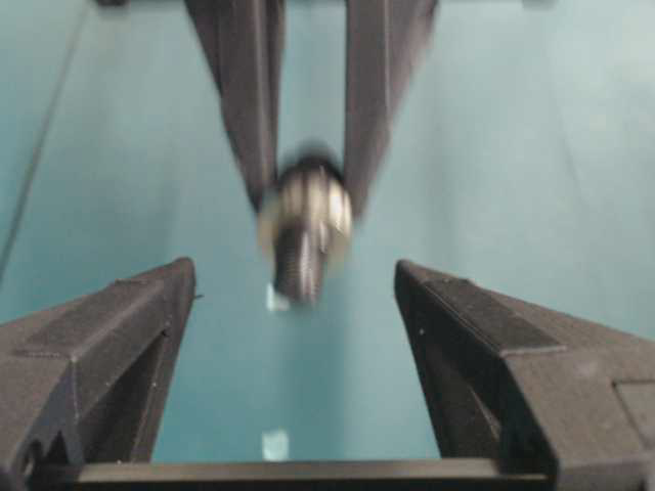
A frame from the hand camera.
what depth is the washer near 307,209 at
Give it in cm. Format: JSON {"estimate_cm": 15.9}
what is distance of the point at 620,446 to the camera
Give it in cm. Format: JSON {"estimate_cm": 7.5}
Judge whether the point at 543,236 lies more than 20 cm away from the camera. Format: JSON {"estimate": true}
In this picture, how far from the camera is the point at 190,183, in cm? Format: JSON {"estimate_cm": 32.6}
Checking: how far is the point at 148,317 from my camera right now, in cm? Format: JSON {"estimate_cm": 12.7}
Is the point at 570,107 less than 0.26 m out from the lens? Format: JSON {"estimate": false}
